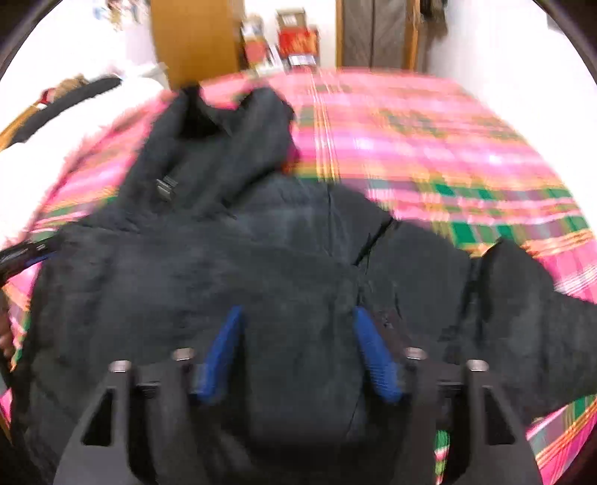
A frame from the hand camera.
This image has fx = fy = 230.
Prompt: Out of the spot at pixel 244,162 and the spot at pixel 256,55, which is closer in?
Response: Between the spot at pixel 256,55 and the spot at pixel 244,162, the nearer to the camera turns out to be the spot at pixel 244,162.

Prompt: Assess if the spot at pixel 423,100 is at a larger distance from the camera than the spot at pixel 130,155.
Response: Yes

Prompt: Check the photo: how much farther is the spot at pixel 187,204 than the spot at pixel 466,393?
Response: The range offset of the spot at pixel 187,204 beyond the spot at pixel 466,393 is 169 mm.

Prompt: What's the distance to the spot at pixel 428,109 from the camera position?
Response: The depth of the spot at pixel 428,109 is 442 mm.

Prompt: Distance between the spot at pixel 428,109 and the spot at pixel 466,393 please
Response: The Euclidean distance from the spot at pixel 428,109 to the spot at pixel 466,393 measures 646 mm.

Prompt: Estimate the true distance between the spot at pixel 256,55 and the spot at pixel 244,162.
Response: Straight-line distance, the spot at pixel 256,55 to the spot at pixel 244,162: 2326 mm.

